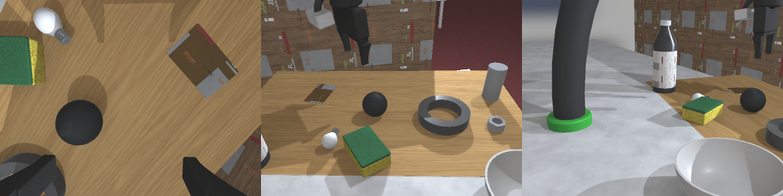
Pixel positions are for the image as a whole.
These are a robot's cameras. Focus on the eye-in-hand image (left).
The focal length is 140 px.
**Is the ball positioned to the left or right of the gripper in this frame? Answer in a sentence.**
With respect to the fingers, the ball is located on the left.

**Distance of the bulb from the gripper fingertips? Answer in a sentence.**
The straight-line distance between the gripper tips and the bulb is 17.2 centimetres.

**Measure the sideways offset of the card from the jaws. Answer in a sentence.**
The sideways correction needed to align the end effector with the card is 9.9 centimetres to the right.

